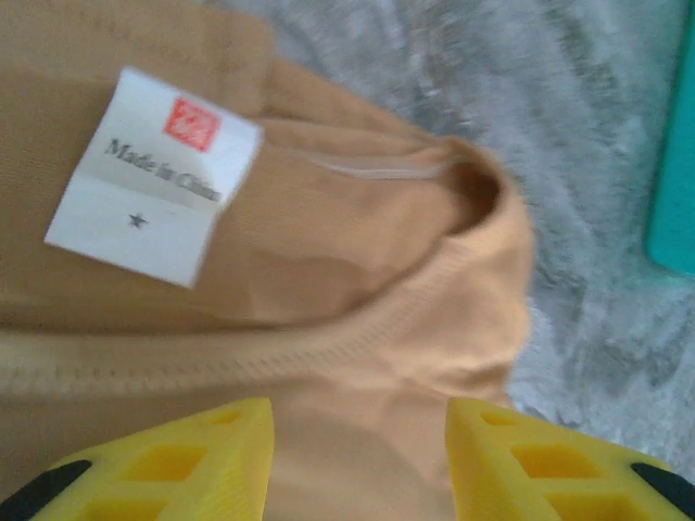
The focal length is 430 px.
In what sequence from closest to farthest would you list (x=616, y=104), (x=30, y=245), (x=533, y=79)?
(x=30, y=245), (x=533, y=79), (x=616, y=104)

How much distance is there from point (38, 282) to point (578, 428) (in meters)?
0.317

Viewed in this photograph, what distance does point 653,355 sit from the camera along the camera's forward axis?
0.365m

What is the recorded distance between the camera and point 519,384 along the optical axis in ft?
0.770

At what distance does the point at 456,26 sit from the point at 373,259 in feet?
0.366

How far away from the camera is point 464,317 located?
0.141 m

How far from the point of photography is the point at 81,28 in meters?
0.098

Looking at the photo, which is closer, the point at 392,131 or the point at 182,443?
the point at 182,443

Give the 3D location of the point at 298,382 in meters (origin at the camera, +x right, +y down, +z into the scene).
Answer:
(-0.015, 0.034, 0.119)

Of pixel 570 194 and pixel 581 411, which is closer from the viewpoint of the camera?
pixel 570 194

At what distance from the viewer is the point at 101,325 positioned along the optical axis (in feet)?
0.343

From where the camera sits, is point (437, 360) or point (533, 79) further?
point (533, 79)

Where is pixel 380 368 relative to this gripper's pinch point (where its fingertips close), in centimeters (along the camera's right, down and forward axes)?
(0.7, -0.2, 3.8)

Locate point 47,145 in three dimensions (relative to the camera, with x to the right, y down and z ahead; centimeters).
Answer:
(-7.0, -2.6, 9.6)

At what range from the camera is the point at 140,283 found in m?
0.103

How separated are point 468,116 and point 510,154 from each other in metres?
0.036

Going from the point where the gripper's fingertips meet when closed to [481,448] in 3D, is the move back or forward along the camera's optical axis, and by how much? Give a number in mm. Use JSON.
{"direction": "back", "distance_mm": 24}

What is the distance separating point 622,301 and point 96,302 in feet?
1.091

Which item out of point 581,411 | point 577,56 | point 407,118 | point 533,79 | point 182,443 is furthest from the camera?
point 581,411

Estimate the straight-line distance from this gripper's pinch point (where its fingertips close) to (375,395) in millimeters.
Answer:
41

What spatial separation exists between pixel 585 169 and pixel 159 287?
9.65 inches

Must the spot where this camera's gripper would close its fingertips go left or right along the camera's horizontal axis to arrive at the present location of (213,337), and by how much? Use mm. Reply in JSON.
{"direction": "left", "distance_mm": 37}

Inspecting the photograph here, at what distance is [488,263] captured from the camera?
143 mm

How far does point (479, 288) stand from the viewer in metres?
0.142

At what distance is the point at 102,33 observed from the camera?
100mm

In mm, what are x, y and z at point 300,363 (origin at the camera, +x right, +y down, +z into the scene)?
(-15, 28, 118)
